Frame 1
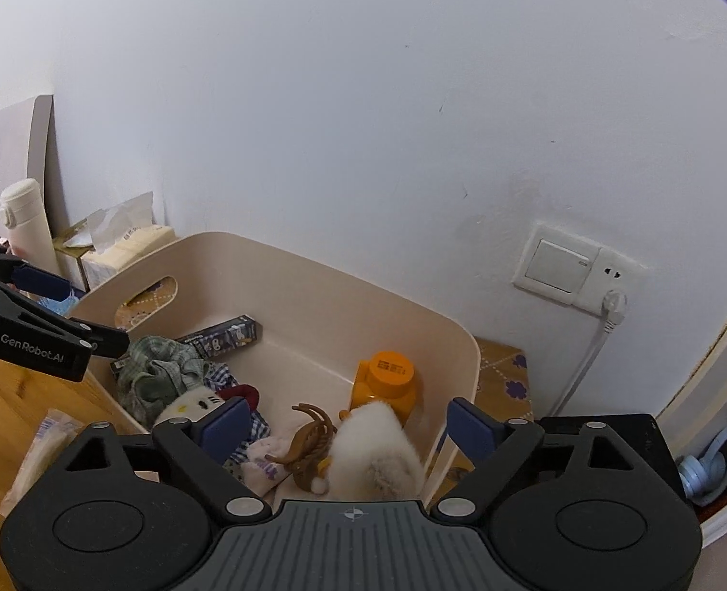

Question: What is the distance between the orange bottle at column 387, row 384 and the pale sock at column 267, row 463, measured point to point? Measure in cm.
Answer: 10.4

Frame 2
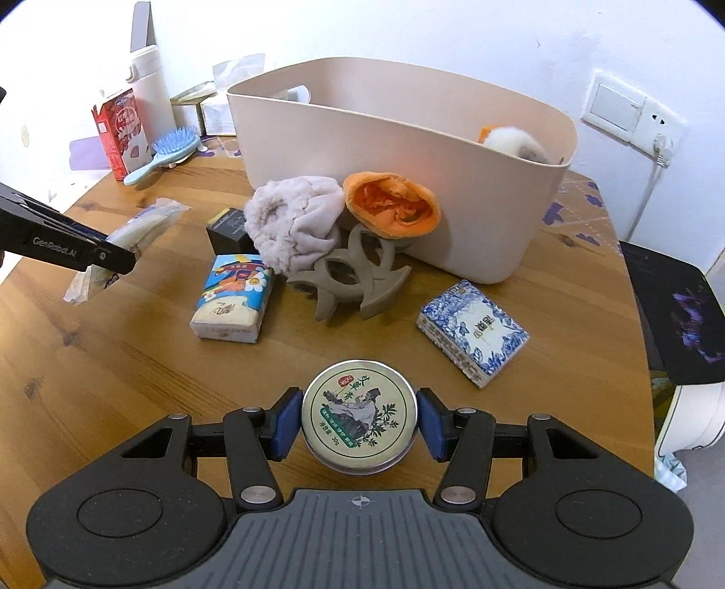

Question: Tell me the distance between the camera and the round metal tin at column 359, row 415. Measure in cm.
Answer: 11.7

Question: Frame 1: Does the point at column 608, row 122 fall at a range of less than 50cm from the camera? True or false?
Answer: true

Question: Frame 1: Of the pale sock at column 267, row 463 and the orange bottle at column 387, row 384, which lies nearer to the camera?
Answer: pale sock

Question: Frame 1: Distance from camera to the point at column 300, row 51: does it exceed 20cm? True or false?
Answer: true

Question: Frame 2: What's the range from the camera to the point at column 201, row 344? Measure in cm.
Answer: 21.2

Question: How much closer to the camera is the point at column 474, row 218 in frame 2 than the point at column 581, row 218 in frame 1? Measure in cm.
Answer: 13.8

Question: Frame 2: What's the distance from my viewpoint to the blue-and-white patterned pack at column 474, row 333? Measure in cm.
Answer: 19.3

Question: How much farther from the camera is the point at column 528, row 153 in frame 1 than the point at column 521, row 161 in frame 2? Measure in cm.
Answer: 16.5

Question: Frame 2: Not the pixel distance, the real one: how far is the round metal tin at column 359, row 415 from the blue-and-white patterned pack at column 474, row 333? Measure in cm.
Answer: 10.3

